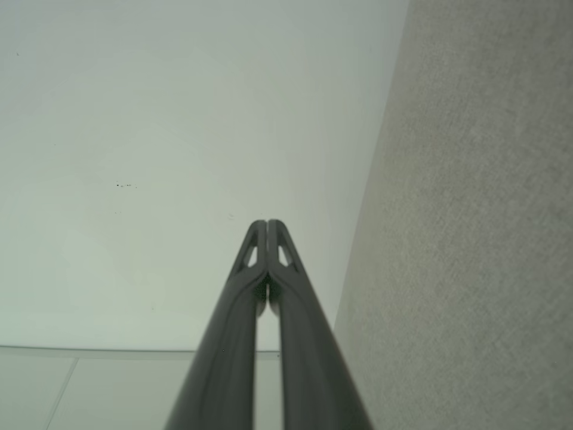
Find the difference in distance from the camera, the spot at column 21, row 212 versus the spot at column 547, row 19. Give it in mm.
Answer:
424
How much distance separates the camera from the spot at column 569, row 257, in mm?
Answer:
132
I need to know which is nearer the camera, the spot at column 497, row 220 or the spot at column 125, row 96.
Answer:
spot at column 497, row 220
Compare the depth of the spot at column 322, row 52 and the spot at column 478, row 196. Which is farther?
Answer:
spot at column 322, row 52
